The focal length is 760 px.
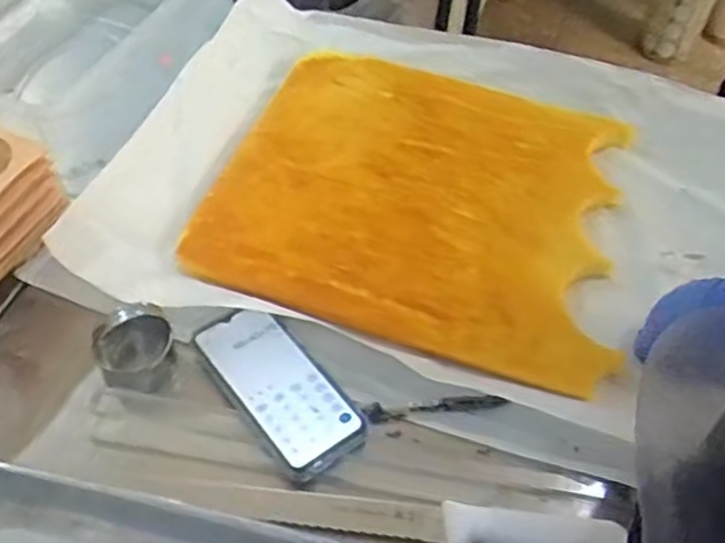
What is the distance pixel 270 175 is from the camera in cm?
75.9

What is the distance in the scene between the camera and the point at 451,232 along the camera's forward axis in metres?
0.739

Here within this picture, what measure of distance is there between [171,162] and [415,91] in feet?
0.918

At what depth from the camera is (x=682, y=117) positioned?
2.724 ft

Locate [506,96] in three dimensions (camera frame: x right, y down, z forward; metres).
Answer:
(0.161, -0.195, 0.852)

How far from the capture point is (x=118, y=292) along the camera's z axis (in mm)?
666

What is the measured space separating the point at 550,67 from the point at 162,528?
2.052 ft

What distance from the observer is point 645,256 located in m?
0.743

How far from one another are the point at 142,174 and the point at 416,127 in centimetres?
28.7

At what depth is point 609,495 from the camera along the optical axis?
1.920 ft

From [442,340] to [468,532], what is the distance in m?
0.165

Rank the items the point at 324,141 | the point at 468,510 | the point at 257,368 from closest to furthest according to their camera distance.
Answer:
the point at 468,510 → the point at 257,368 → the point at 324,141

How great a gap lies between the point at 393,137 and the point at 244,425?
0.358m

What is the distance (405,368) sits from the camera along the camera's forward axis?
0.639 metres

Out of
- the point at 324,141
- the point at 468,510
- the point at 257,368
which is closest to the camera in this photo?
the point at 468,510

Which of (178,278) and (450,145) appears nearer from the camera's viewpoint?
(178,278)

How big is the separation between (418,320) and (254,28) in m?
0.430

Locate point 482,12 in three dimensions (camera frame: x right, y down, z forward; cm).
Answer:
(33.6, -72.7, 214.3)

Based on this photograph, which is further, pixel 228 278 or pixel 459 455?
pixel 228 278

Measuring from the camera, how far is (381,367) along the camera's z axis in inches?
25.29

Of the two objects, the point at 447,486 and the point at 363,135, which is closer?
the point at 447,486

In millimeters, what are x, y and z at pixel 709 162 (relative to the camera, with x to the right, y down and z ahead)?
(368, -116, 808)

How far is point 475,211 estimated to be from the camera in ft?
2.473
